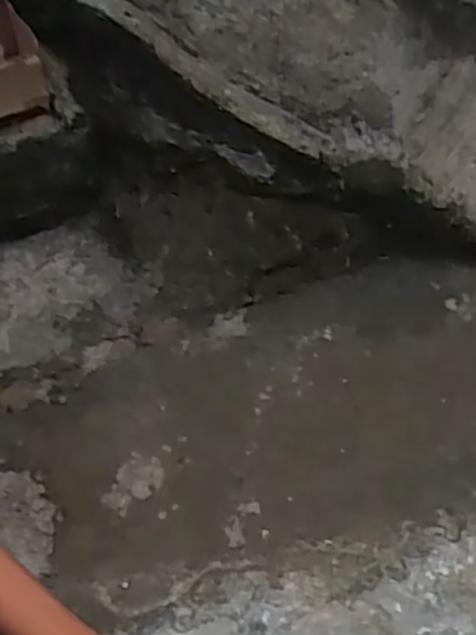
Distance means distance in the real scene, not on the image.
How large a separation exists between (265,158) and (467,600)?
42.99 inches

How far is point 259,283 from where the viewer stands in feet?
6.192

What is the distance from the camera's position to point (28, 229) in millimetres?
1796

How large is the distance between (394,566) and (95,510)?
659mm

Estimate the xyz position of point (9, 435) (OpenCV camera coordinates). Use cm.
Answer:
(-51.9, 26.8, 166.1)

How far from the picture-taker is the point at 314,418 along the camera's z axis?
1.766 metres

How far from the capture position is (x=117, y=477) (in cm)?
163.6

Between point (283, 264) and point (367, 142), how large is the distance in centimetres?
37.8

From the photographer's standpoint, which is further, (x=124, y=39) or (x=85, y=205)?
(x=85, y=205)

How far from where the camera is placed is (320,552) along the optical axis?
1572mm

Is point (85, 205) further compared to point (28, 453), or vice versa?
point (85, 205)

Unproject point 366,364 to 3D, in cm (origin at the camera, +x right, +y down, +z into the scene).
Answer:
(31.8, 11.8, 182.9)

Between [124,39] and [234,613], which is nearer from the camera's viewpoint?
[234,613]

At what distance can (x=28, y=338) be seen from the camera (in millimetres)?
1754

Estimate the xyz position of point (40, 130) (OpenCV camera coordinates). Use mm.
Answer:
(-460, -434, 1730)

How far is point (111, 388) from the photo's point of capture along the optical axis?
1.723 meters

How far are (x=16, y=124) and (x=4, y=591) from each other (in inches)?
55.61

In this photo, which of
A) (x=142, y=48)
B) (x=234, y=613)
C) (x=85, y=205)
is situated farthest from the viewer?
(x=85, y=205)

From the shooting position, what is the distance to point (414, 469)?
169.7 centimetres

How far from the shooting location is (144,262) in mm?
1810

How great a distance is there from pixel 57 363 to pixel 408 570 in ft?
3.027

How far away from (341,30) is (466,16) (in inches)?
16.10

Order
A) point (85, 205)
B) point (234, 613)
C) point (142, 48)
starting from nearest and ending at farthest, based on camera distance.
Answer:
point (234, 613) < point (142, 48) < point (85, 205)
